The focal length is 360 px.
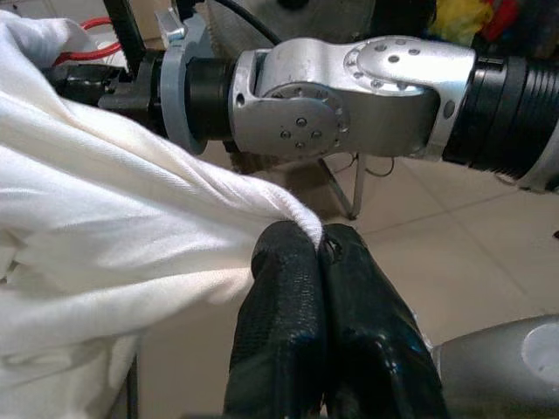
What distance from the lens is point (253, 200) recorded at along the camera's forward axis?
0.323 ft

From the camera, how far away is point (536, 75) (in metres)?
0.169

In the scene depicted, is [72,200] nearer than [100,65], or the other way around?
[72,200]

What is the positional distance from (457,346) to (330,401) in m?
0.341

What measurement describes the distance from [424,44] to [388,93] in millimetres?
38

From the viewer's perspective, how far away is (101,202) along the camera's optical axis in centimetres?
12.0

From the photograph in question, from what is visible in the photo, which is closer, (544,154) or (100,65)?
(544,154)

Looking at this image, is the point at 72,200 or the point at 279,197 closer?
the point at 279,197

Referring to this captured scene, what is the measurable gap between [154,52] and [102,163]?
117 mm

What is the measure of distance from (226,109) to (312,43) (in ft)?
0.195

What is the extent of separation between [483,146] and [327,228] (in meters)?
0.142

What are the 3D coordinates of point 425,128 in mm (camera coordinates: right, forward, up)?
(77, 188, 44)

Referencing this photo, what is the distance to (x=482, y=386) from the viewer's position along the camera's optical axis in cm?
30.1

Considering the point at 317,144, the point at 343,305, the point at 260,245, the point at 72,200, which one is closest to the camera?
the point at 343,305

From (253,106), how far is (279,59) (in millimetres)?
29

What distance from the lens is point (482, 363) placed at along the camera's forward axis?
12.05 inches

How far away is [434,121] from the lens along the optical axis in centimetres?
18.6

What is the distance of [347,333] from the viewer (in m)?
0.058

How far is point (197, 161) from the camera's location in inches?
4.22

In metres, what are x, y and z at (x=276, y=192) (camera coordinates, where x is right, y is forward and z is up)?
(-0.002, 0.096, 0.005)

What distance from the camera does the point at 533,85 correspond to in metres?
0.170

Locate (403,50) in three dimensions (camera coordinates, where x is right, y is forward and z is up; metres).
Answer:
(0.062, 0.180, 0.083)

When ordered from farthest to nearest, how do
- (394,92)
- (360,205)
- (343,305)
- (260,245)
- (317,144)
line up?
1. (360,205)
2. (317,144)
3. (394,92)
4. (260,245)
5. (343,305)
